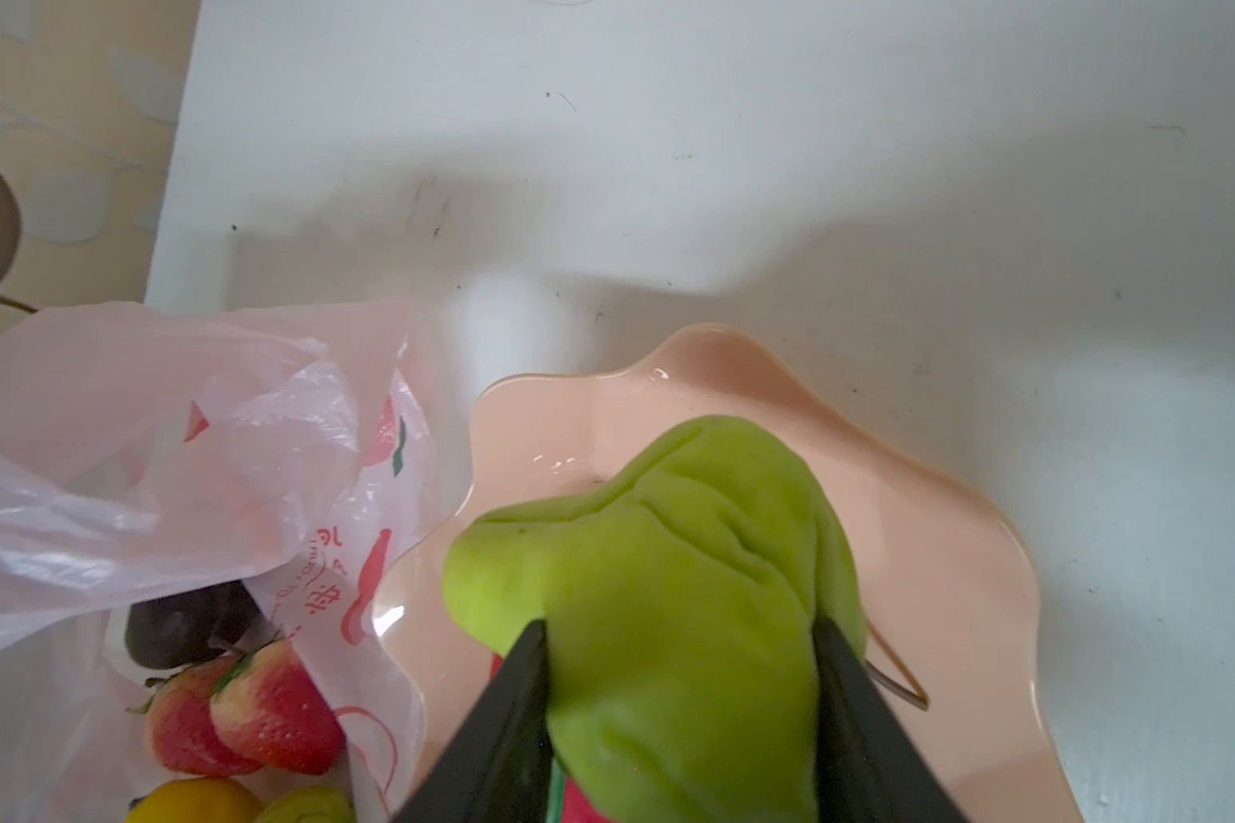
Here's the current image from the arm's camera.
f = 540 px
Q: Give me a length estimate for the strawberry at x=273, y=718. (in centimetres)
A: My estimate is 6.9cm.
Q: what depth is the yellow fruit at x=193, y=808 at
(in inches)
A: The yellow fruit at x=193, y=808 sits about 11.2in away.
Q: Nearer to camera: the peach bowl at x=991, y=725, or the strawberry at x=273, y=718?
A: the peach bowl
